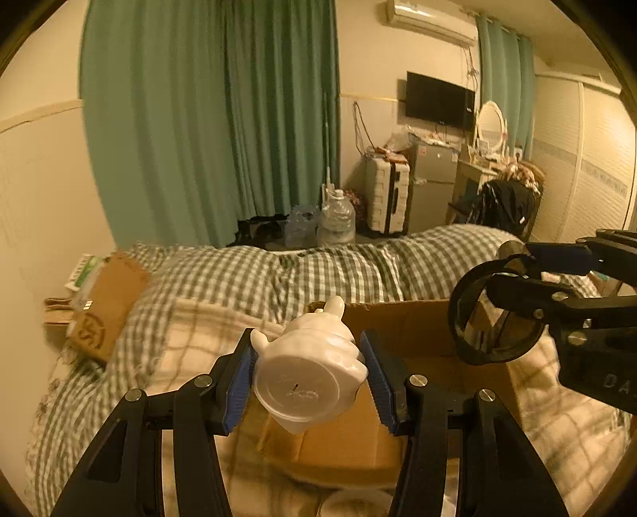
how far away is the cardboard box at <402, 338> from the camera in this shot
(Unit: feet)
Approximately 1.0 ft.

how far away is the point at <418, 294> from the camera in this shot
(Unit: feet)
Approximately 1.3 ft.

how far away is the point at <352, 475> from the camera in this shot
(Unit: feet)
Approximately 0.4 ft.

how far away is the point at <129, 191> from the camera in this shot
(Unit: feet)
Approximately 2.3 ft.

how far away is the point at <463, 184> from the camera in this shot
(Unit: feet)
Approximately 5.9 ft.

how far away is the point at <368, 126> from the camera in this shot
(Unit: feet)
Approximately 5.9 ft.

Estimate the distance from the camera to the point at <430, 199>. (Unit: feet)
5.8 ft from the camera.

